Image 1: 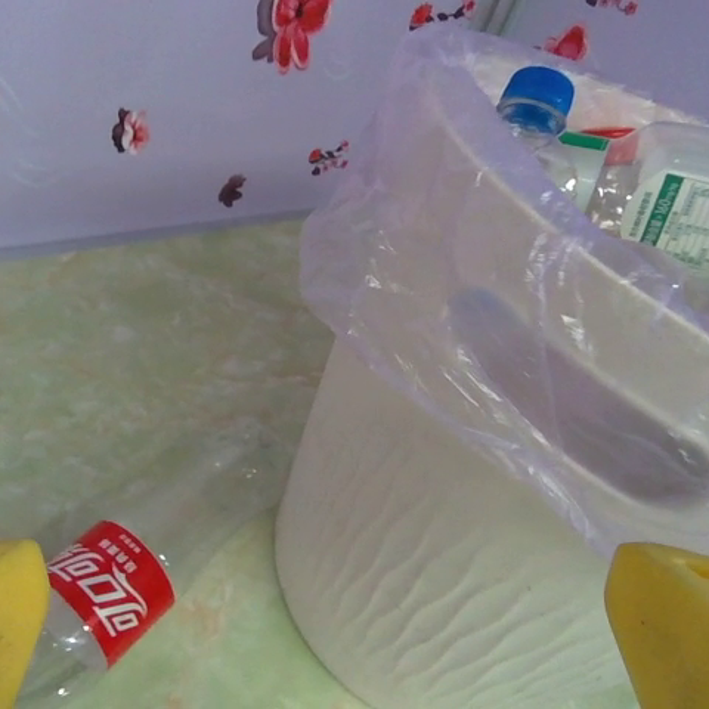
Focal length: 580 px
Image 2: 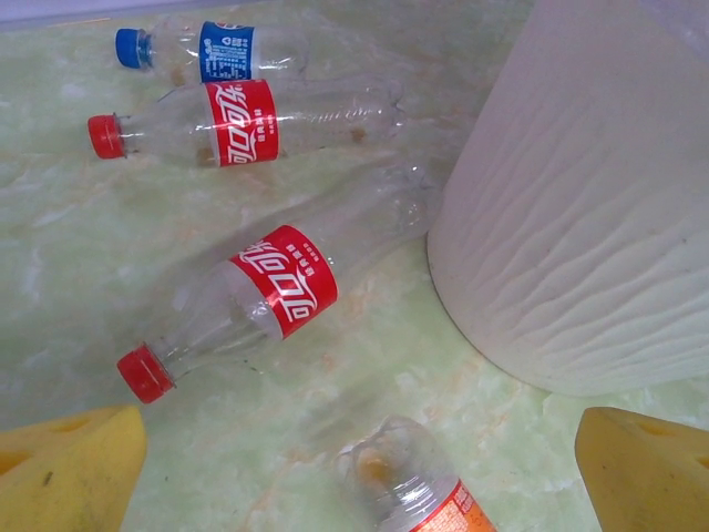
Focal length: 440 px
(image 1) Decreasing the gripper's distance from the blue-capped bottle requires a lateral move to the right.
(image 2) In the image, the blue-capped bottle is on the left.
